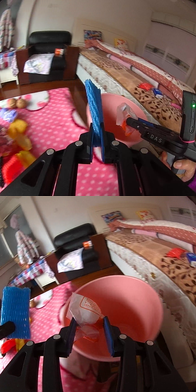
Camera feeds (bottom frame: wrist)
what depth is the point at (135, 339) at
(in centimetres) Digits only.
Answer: 27.8
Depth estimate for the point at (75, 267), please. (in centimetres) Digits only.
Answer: 126.0
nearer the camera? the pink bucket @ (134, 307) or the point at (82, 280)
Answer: pink bucket @ (134, 307)
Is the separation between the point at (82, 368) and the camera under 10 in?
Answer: Yes.
